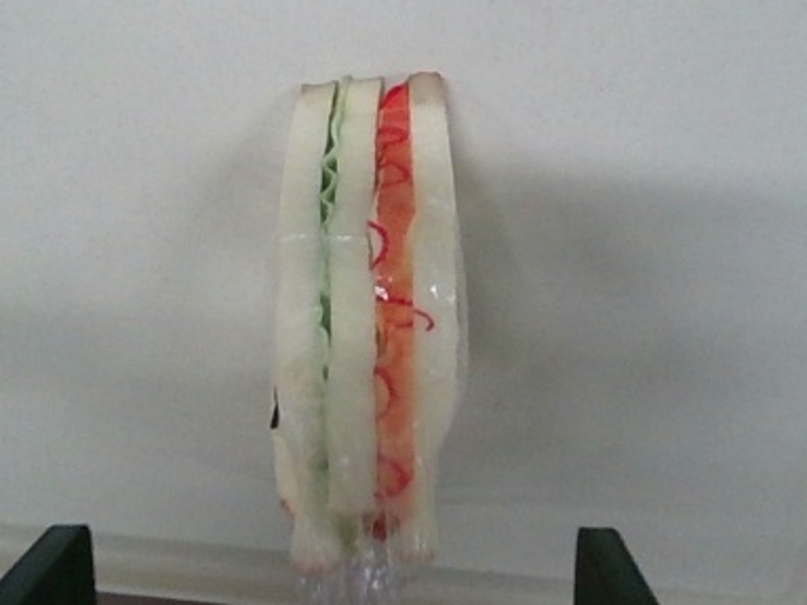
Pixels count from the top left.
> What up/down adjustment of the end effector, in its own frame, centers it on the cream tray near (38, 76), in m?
0.099 m up.
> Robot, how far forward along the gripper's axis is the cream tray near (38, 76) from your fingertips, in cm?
Approx. 12.0 cm.
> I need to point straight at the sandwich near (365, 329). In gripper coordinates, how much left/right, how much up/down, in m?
0.003 m to the right / 0.032 m up.
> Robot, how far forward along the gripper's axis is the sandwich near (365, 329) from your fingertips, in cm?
Approx. 4.7 cm.
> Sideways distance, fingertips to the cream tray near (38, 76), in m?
0.105 m to the left.
